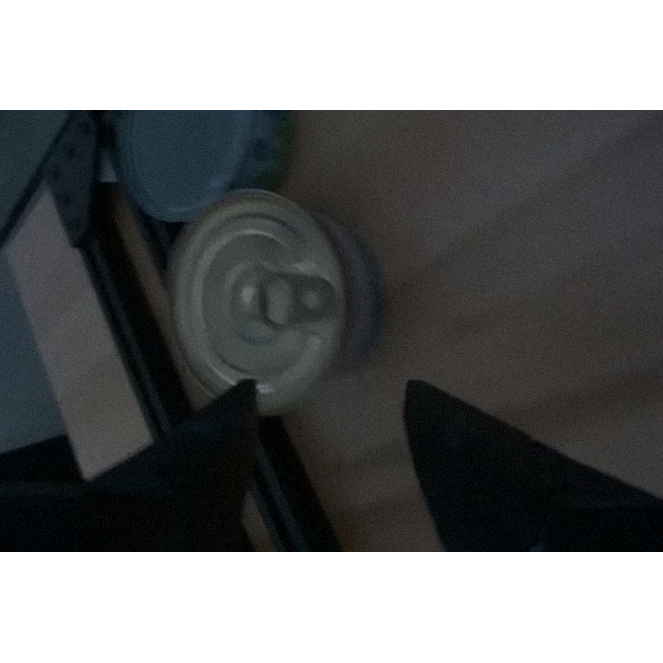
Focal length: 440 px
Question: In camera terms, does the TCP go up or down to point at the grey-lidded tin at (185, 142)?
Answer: Should be up.

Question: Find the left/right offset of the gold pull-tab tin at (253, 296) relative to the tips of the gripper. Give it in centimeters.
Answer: About 2.0 centimetres left, I think.

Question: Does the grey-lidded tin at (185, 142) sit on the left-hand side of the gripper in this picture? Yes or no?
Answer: Yes.

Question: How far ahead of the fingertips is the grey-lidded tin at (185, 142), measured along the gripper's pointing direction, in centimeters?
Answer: It's 11.9 centimetres.

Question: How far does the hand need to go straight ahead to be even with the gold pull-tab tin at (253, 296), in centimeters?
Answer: 7.1 centimetres ahead.

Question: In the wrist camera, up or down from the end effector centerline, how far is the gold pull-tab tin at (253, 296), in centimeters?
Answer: It's 0.5 centimetres up.

